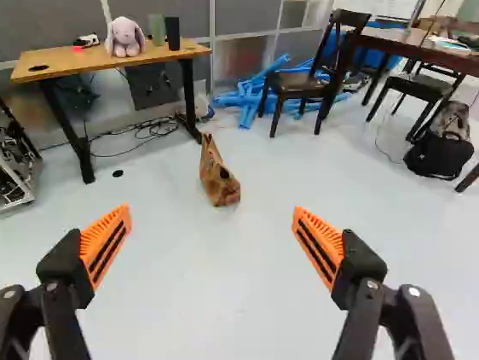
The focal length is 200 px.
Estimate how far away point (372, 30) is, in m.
1.576
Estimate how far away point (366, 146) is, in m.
1.703
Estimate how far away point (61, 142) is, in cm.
170.9
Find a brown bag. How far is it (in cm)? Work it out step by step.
Pixel: (222, 188)
Opposite edges: (201, 144), (230, 203)
Size in pixels = √((230 - 201)² + (203 - 144)²) = 66 px
Actual size ≈ 39.3 cm
Depth = focal length · actual size / size in pixels = 200 · 39.3 / 66 = 119.1 cm
